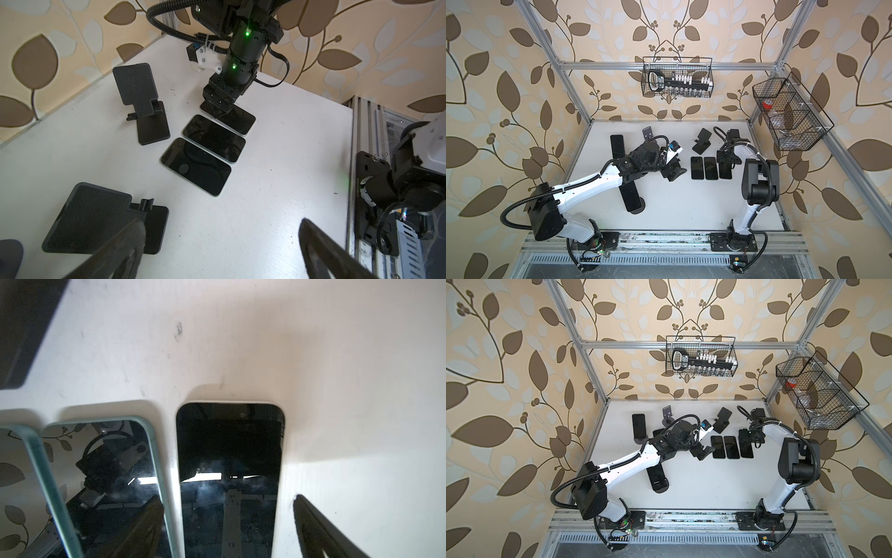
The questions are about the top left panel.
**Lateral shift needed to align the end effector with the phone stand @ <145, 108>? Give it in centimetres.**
left by 16.0

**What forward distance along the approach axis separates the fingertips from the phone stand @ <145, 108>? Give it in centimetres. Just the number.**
26.1

